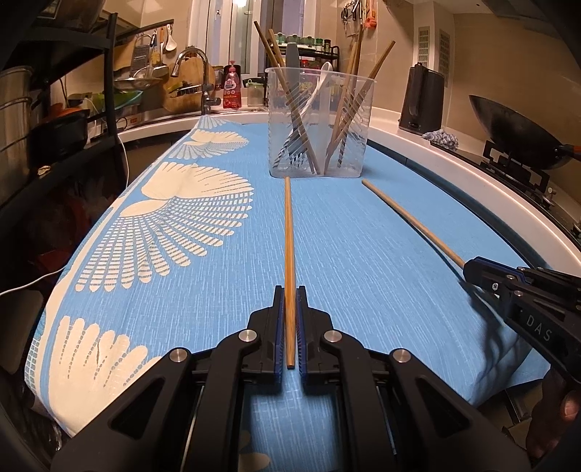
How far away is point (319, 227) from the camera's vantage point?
204 millimetres

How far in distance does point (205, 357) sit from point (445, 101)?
119.4 cm

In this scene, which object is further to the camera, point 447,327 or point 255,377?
point 447,327

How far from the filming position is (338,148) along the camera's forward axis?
29.7cm

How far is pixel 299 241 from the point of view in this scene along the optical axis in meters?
0.188

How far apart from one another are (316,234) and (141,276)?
0.486ft

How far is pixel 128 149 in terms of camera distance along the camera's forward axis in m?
0.609

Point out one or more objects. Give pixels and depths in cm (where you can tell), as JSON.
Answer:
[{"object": "clear utensil-filled cup", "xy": [320, 123]}, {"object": "white spoon", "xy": [320, 85], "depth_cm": 23.7}, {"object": "blue cloth", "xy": [217, 275], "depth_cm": 15.0}]

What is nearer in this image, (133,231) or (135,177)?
(133,231)

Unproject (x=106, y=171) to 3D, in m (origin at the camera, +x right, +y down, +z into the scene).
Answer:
(-0.686, -0.242, 0.594)

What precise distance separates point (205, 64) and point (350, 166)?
3.398ft

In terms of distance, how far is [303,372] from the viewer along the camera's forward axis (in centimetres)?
6.6

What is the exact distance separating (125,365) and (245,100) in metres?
1.329

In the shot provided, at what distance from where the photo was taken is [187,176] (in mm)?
286

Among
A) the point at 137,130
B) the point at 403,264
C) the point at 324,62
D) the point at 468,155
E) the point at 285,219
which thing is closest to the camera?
the point at 403,264

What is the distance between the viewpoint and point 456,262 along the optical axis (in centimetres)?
15.6

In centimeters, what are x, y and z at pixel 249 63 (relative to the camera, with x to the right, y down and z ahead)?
(-25.4, -105.0, 104.3)

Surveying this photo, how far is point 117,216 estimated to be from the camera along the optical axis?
18.5 cm
